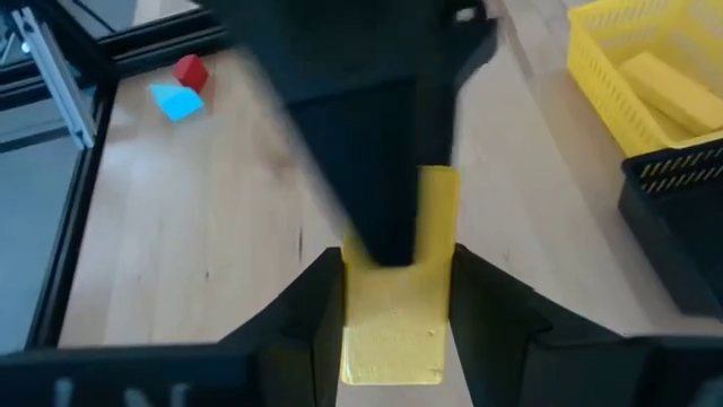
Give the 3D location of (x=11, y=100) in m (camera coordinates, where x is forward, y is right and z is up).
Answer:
(0.482, -0.466, 0.134)

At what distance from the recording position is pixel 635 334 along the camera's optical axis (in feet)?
0.80

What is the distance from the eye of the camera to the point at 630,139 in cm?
28.0

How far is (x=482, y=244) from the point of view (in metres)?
0.29

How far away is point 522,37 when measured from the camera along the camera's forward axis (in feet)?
1.25

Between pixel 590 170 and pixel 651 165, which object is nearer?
pixel 651 165

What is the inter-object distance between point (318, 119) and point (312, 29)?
0.02 m

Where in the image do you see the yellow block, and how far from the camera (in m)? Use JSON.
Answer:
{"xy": [398, 308], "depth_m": 0.095}

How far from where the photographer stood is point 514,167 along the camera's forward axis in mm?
315

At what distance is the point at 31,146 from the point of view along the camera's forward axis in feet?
1.47

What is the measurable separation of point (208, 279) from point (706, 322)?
0.37m

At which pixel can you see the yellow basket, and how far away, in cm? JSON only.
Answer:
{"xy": [655, 85], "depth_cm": 30.5}

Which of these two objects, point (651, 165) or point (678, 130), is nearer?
point (651, 165)

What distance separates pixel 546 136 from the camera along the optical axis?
0.32 meters

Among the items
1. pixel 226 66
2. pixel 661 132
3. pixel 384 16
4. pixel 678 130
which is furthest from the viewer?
pixel 226 66

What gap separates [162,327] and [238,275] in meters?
0.08

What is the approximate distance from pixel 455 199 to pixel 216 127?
14.53 inches

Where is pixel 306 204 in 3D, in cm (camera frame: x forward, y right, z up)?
(33.6, -4.9, -0.3)

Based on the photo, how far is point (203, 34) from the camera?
17.78 inches
